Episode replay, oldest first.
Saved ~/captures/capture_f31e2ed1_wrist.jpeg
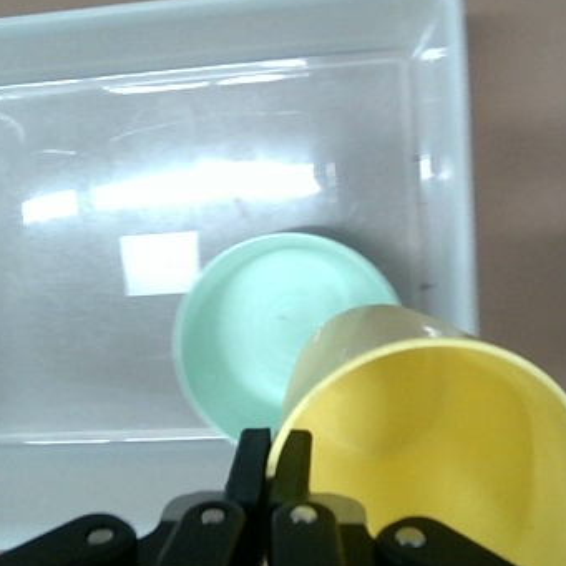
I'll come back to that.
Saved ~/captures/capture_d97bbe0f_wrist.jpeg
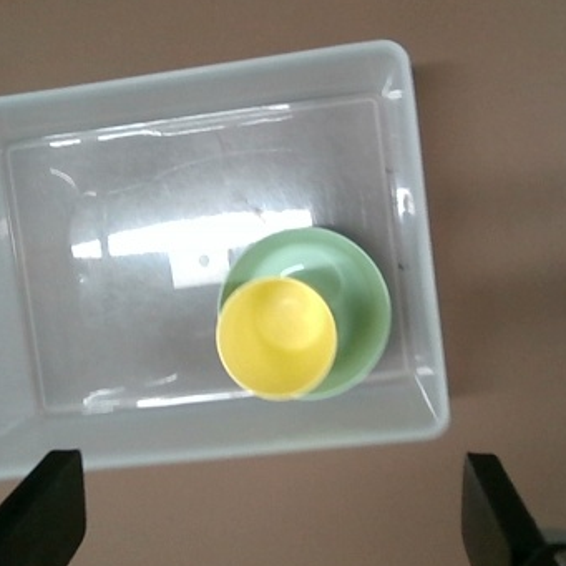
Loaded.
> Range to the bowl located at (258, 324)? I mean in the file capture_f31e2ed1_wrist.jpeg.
approx. 37.3 cm
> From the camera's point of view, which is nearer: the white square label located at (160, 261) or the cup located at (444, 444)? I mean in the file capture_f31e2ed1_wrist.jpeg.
the cup
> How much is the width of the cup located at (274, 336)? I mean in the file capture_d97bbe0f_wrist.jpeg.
approx. 7.7 cm
